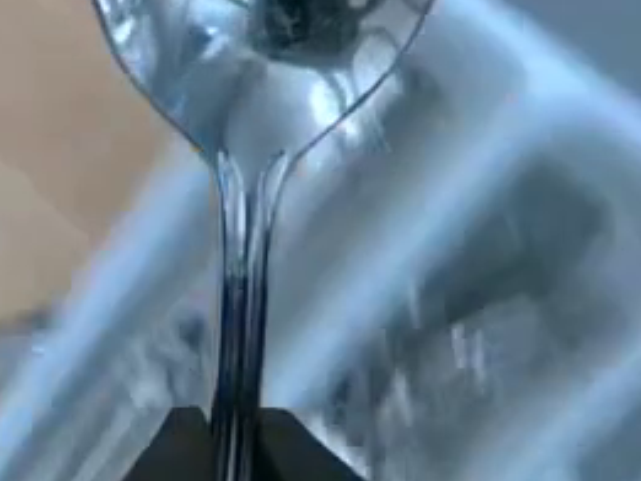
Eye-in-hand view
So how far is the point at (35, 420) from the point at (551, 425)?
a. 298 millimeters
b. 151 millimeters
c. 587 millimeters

b. 151 millimeters

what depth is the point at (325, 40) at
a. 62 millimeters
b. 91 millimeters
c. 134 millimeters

b. 91 millimeters

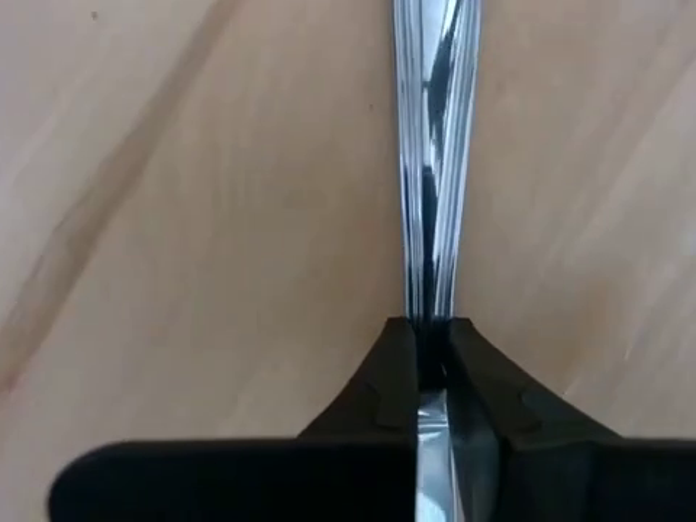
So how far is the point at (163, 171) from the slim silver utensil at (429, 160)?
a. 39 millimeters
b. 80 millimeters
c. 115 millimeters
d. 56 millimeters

d. 56 millimeters

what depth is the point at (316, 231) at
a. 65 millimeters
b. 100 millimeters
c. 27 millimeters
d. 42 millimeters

b. 100 millimeters

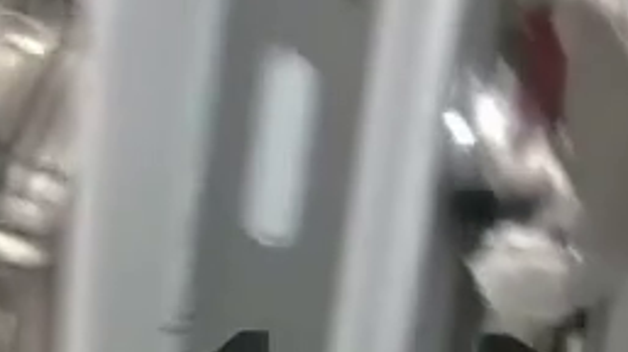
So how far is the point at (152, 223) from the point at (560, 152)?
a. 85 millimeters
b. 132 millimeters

a. 85 millimeters

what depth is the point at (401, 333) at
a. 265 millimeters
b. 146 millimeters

b. 146 millimeters

